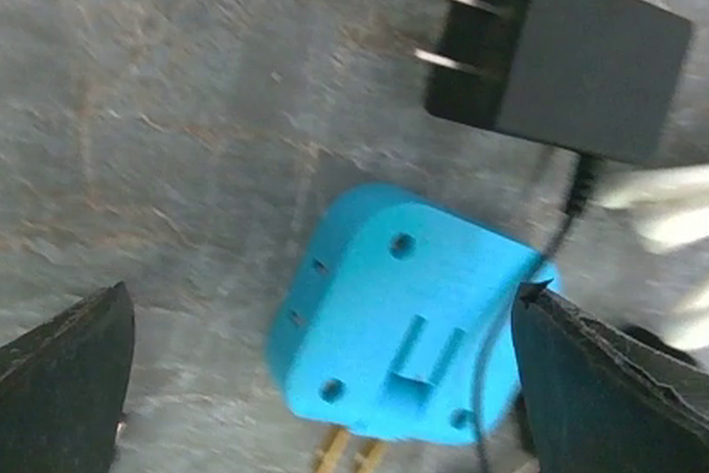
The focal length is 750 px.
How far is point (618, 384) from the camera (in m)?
0.096
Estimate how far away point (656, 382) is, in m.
0.094
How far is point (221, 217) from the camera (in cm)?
15.8
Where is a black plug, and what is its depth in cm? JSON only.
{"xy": [554, 61], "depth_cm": 15.1}
